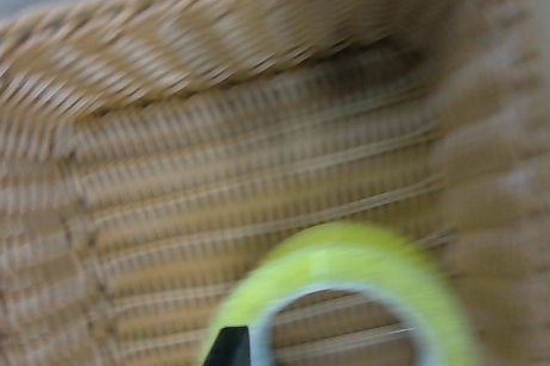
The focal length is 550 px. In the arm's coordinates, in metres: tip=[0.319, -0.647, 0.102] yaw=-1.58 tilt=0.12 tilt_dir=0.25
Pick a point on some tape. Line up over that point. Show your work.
Tape: at (365, 258)
Going straight down, the gripper lands at: (393, 296)
Gap right in the picture ~ -0.010 m
Gap up in the picture ~ 0.015 m
Picture right, in the arm's axes = (cos(yaw), sin(yaw)) = (cos(-1.58), sin(-1.58)) = (-0.009, -1.000)
Picture up, in the arm's axes = (-sin(yaw), cos(yaw)) = (1.000, -0.009)
Move = gap right * picture right + gap up * picture up = -0.010 * (-0.009, -1.000) + 0.015 * (1.000, -0.009) = (0.015, 0.010) m
Goal = tip + move = (0.319, -0.647) + (0.015, 0.010) = (0.334, -0.637) m
Length of the move = sqrt(0.015**2 + 0.010**2) = 0.018 m
Lined up to begin with (within 0.02 m)? 0.018 < 0.02, so yes
